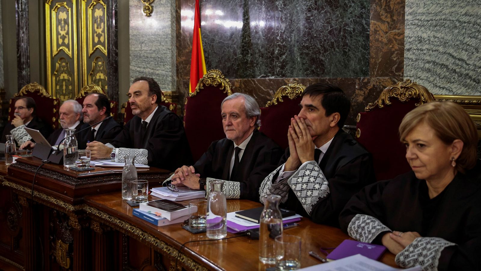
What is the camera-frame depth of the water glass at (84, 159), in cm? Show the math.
Edges: (83, 149), (83, 167)
Real size parallel to the image plane ~ 11.4 cm
Apparent size = 167 - 149 = 18 px
Focal length ~ 430 px
Distance = focal length * real size / apparent size = 430 * 11.4 / 18 = 272.3 cm
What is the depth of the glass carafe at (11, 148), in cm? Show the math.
Edges: (10, 134), (10, 164)
Real size parallel to the image plane ~ 24.6 cm
Apparent size = 164 - 134 = 30 px
Distance = focal length * real size / apparent size = 430 * 24.6 / 30 = 352.6 cm
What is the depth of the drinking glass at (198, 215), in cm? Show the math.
Edges: (198, 199), (198, 229)
Real size parallel to the image plane ~ 12.2 cm
Apparent size = 229 - 199 = 30 px
Distance = focal length * real size / apparent size = 430 * 12.2 / 30 = 174.9 cm
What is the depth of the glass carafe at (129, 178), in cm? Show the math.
Edges: (129, 156), (129, 200)
Real size parallel to the image plane ~ 23.1 cm
Apparent size = 200 - 156 = 44 px
Distance = focal length * real size / apparent size = 430 * 23.1 / 44 = 225.8 cm
